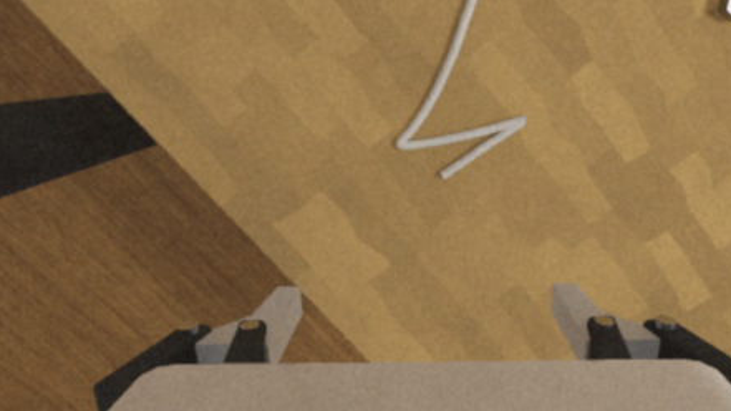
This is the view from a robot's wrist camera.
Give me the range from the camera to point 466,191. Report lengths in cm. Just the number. 32.1
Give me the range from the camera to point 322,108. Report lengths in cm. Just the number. 31.4
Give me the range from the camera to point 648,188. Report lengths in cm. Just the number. 30.7
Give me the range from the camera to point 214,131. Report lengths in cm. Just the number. 32.6
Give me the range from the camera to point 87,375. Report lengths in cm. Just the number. 116.1
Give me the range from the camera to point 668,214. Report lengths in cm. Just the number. 31.1
